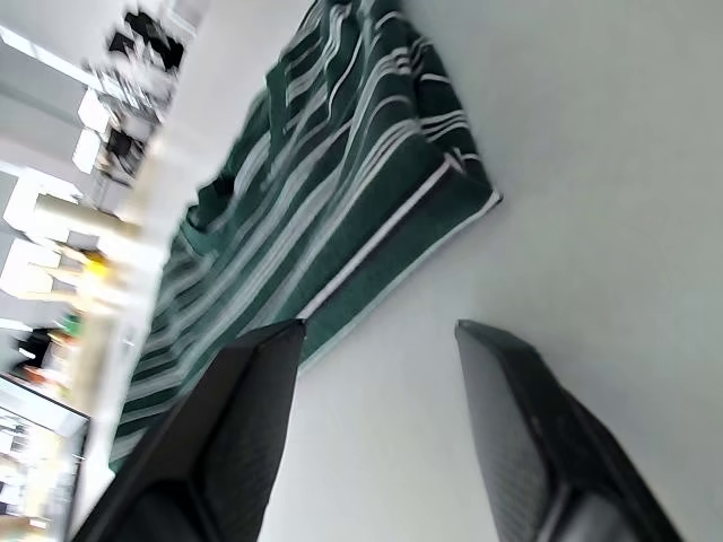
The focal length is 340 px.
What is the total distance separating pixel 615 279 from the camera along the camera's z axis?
8.2 cm

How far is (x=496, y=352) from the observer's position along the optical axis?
0.244 feet

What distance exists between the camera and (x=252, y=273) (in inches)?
8.20

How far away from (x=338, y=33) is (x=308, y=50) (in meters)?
0.048

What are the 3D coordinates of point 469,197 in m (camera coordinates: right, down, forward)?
(0.030, -0.029, 0.104)

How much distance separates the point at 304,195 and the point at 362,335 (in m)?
0.090

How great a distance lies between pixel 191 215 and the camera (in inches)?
11.92

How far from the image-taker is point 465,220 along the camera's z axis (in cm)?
10.7

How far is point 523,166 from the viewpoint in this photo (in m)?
0.101

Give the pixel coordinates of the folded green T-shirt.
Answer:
(328, 213)

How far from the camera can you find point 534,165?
9.9cm

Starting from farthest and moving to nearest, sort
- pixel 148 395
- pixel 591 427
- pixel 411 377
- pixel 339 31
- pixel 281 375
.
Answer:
pixel 148 395, pixel 339 31, pixel 411 377, pixel 281 375, pixel 591 427

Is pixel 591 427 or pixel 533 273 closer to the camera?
pixel 591 427

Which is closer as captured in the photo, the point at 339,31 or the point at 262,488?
the point at 262,488

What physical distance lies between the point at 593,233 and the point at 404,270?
5.6 centimetres

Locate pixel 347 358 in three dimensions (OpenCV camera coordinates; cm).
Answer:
(-0.9, 2.7, 13.8)

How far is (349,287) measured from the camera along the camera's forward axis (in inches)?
5.19

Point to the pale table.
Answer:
(588,169)

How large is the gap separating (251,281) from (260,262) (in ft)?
0.043
